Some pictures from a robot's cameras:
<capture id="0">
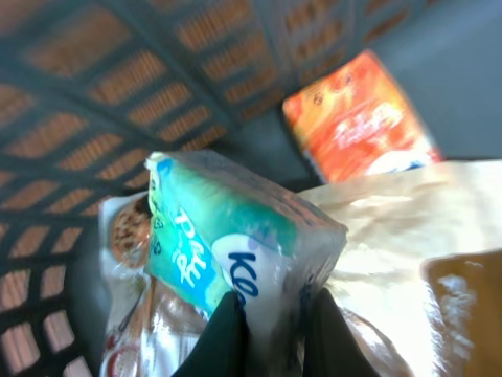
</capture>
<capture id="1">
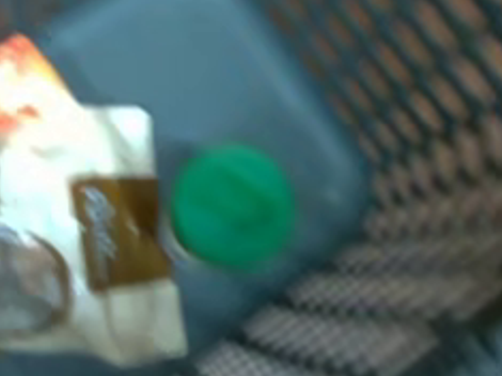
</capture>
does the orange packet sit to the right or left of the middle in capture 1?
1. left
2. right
1
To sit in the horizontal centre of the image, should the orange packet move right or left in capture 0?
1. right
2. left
2
